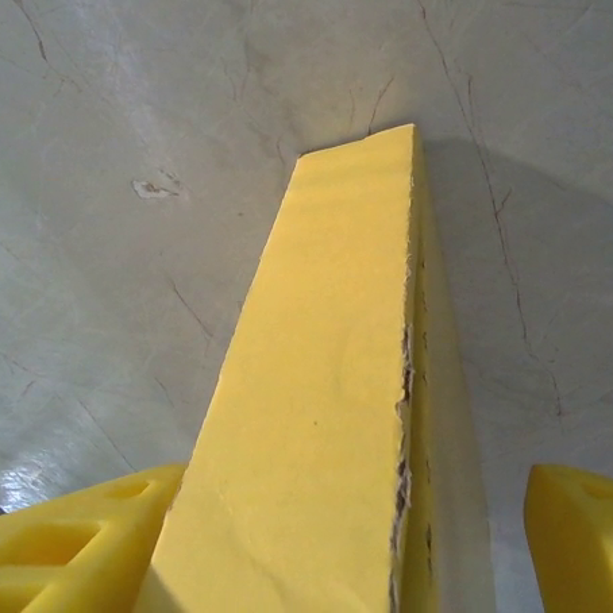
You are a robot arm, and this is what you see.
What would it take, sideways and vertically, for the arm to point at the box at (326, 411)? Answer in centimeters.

0.5 centimeters left / 2.7 centimeters up

